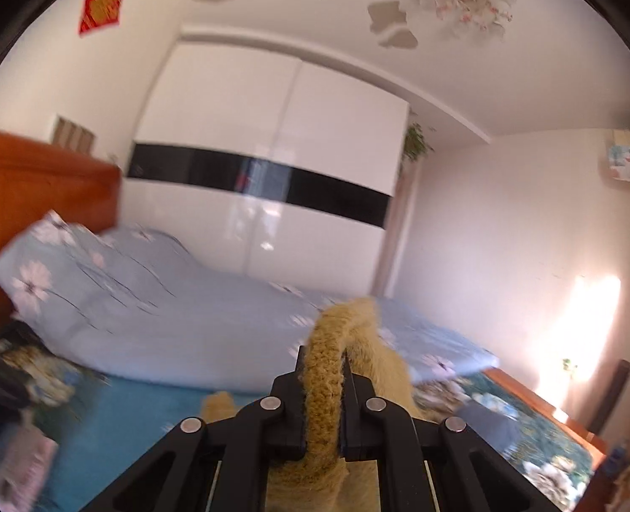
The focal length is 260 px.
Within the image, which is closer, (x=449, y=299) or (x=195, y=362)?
(x=195, y=362)

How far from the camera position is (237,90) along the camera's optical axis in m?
1.64

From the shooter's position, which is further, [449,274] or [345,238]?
[449,274]

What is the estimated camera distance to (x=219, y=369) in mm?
587

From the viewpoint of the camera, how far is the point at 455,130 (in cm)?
244.6

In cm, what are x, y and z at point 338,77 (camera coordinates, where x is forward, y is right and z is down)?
(182.4, 19.1, -153.3)

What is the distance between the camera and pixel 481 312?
2164 mm

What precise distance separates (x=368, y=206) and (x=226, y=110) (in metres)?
1.37

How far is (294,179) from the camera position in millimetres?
1883

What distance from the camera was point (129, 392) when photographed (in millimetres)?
438

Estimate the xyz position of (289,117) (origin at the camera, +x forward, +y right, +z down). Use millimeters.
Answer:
(1787, -193, -1066)

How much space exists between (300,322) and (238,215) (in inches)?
42.40

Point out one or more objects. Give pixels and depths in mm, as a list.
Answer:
- yellow sweater [321,392]: 82 mm

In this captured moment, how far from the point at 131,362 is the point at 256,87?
1960mm

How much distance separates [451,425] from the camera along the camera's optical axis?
0.06 meters

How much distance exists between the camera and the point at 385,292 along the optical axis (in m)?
3.85

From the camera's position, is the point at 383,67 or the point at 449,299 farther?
the point at 449,299

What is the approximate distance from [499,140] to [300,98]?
2.21 meters
